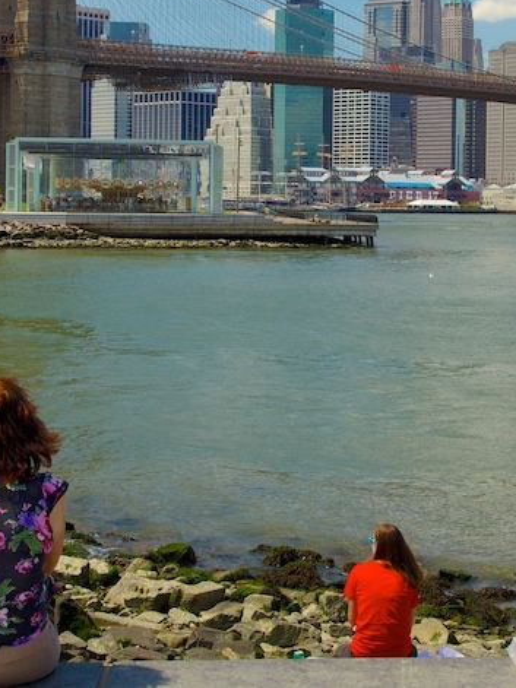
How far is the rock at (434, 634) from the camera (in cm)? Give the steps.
Opposite edges: (411, 632), (450, 632)
Real size ~ 18.8 cm
Size in pixels = 450 - 411 = 39 px
Focal length ~ 1270 px
Distance = focal length * real size / size in pixels = 1270 * 18.8 / 39 = 612.2 cm
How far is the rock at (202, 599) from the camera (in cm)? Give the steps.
Opposite edges: (178, 603), (225, 593)
Real size ~ 25.2 cm
Size in pixels = sqrt((225 - 178)**2 + (603 - 593)**2) = 48 px
Distance = focal length * real size / size in pixels = 1270 * 25.2 / 48 = 666.8 cm
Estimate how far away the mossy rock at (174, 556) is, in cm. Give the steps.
Opposite edges: (146, 554), (196, 557)
Real size ~ 30.6 cm
Size in pixels = sqrt((196 - 146)**2 + (557 - 554)**2) = 50 px
Distance = focal length * real size / size in pixels = 1270 * 30.6 / 50 = 777.2 cm
